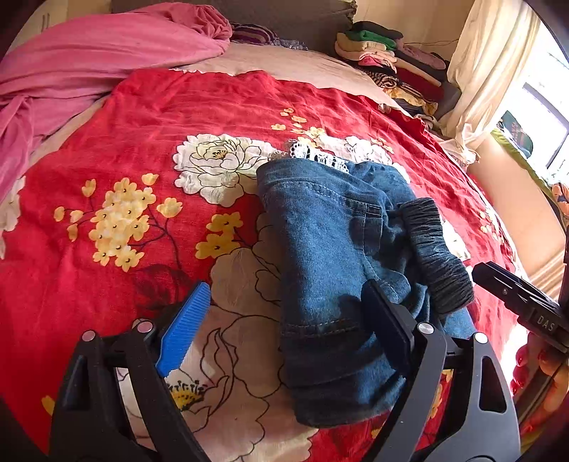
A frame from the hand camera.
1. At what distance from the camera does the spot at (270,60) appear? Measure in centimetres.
Close to 70.5 centimetres.
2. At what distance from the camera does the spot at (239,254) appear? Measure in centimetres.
Close to 15.4 centimetres.
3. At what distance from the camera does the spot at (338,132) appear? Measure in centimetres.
Close to 31.8 centimetres.
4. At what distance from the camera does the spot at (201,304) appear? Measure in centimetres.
Close to 10.1 centimetres.
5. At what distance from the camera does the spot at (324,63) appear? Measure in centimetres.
Close to 93.5 centimetres.
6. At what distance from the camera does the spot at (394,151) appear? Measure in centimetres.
Close to 33.6 centimetres.
